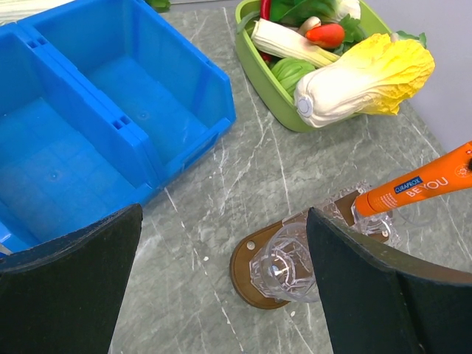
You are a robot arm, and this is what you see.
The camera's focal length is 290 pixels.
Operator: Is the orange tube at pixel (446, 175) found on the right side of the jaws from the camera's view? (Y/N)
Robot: Y
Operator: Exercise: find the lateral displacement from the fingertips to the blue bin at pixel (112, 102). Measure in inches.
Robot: Left 5 inches
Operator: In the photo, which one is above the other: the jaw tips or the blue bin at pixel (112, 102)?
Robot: The blue bin at pixel (112, 102)
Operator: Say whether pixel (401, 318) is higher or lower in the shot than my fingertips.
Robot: Lower
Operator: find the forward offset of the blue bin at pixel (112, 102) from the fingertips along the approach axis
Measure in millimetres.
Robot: About 184 millimetres
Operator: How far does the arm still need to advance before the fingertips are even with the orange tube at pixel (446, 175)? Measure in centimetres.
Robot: About 9 centimetres
